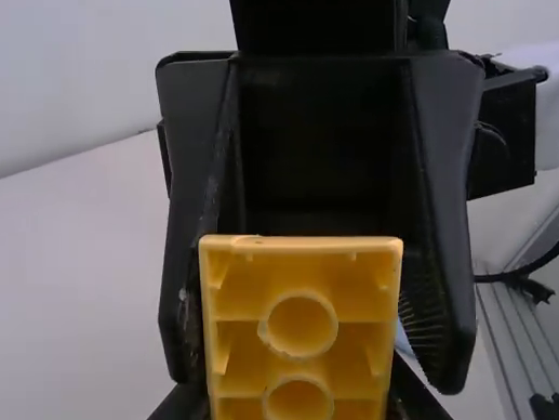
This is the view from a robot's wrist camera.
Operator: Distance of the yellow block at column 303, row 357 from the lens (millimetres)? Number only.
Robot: 71
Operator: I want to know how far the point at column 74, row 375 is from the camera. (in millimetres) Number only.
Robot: 327
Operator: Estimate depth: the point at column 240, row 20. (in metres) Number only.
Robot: 0.132
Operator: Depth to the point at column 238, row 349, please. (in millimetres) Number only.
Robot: 73
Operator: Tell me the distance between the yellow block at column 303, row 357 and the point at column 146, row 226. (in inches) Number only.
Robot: 19.2
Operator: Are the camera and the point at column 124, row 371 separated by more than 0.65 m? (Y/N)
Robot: N.
